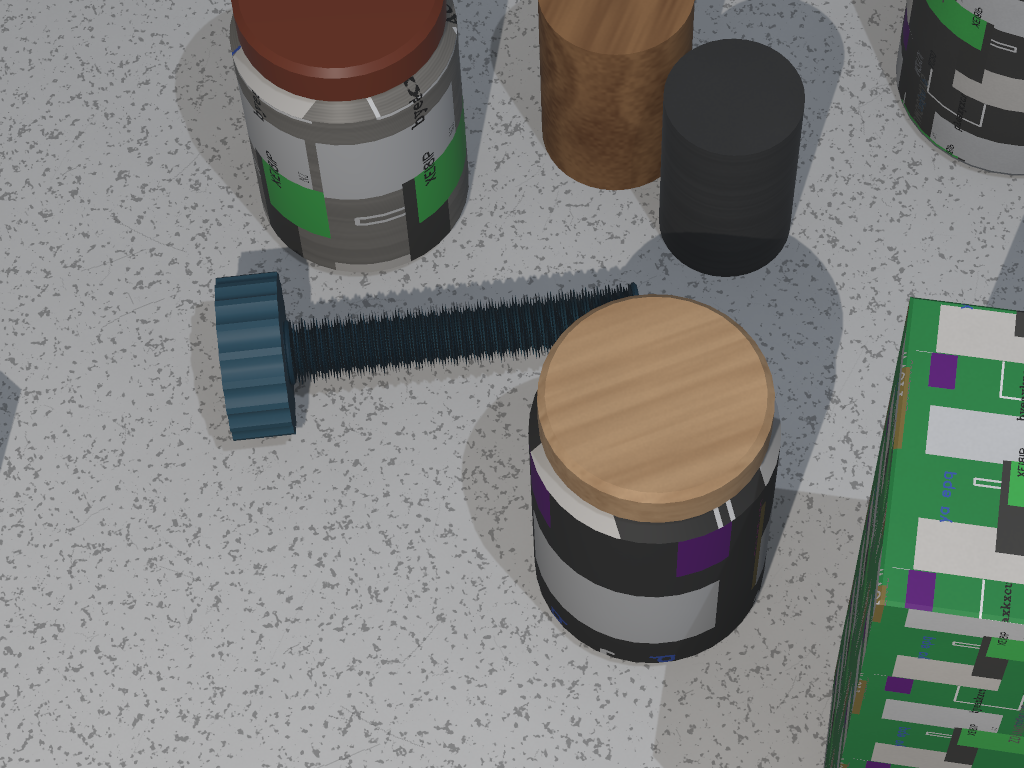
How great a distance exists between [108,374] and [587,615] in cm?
17.2

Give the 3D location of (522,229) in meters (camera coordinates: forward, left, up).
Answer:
(0.836, -0.003, 0.048)

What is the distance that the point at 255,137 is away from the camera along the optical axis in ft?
2.580

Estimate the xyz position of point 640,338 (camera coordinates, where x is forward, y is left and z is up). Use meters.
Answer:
(0.696, -0.033, 0.012)

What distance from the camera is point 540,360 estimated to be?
32.05 inches

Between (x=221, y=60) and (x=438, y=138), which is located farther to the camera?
(x=221, y=60)

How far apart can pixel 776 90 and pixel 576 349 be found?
0.126 m

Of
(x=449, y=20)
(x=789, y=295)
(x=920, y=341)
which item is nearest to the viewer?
(x=920, y=341)

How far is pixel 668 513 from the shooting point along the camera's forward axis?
26.83 inches

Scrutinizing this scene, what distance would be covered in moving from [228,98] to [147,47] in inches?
1.33

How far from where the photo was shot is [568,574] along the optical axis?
0.730m

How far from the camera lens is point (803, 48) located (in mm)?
866

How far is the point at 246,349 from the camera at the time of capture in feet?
2.514

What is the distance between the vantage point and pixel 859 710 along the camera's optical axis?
59.5 centimetres

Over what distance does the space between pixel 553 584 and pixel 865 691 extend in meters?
0.176

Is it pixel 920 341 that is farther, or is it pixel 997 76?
pixel 997 76

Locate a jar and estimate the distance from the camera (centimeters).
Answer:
[652,477], 67.7 centimeters

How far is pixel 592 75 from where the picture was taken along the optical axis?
2.591ft
